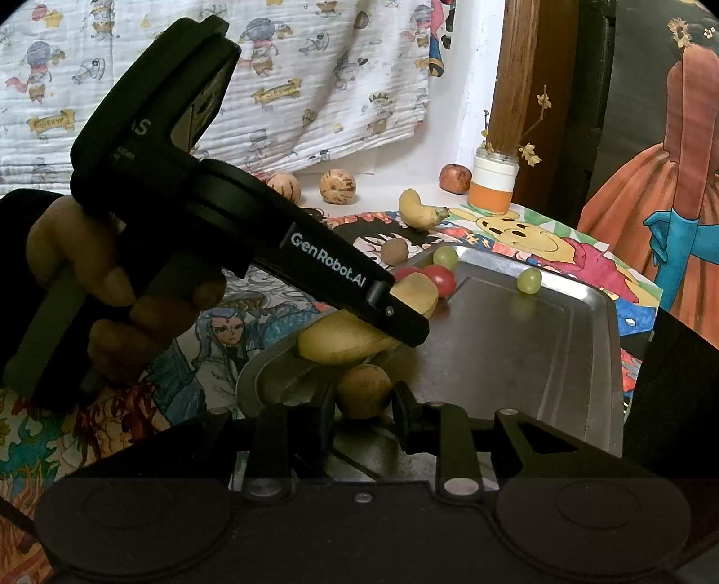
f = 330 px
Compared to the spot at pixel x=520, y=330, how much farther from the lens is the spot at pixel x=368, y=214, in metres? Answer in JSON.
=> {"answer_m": 0.197}
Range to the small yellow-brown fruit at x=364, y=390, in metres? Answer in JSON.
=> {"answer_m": 0.142}
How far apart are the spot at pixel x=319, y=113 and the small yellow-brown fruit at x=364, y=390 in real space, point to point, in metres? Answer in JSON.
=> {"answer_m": 0.444}
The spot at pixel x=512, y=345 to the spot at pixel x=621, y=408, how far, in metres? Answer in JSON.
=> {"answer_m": 0.094}
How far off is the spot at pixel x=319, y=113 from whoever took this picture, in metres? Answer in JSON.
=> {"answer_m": 0.437}
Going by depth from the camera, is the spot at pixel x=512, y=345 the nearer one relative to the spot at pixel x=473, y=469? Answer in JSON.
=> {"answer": false}
